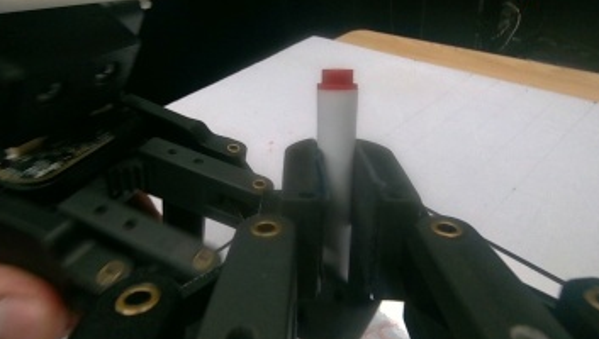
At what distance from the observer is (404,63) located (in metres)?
0.46

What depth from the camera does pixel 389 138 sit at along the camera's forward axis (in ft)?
1.13

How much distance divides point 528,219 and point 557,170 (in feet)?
0.20

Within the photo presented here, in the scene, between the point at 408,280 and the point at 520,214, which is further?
the point at 520,214

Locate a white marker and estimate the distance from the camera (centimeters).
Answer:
(336, 127), 9.2 centimeters

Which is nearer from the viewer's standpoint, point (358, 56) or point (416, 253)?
point (416, 253)

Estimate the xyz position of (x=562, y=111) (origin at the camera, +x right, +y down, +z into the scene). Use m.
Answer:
(0.241, -0.054, 0.331)

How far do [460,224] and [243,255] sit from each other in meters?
0.04

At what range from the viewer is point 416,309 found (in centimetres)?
7.1

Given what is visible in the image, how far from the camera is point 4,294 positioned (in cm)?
10.0

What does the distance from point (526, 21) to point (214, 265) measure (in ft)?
6.40

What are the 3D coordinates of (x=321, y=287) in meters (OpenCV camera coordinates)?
(0.006, 0.029, 0.092)

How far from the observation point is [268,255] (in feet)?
0.21

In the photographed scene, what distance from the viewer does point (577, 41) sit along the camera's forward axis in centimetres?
147.6

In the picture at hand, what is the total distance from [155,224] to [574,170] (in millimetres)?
298

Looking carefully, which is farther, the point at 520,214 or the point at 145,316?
the point at 520,214

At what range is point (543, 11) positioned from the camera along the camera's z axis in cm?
153.4

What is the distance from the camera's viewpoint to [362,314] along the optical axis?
94 mm
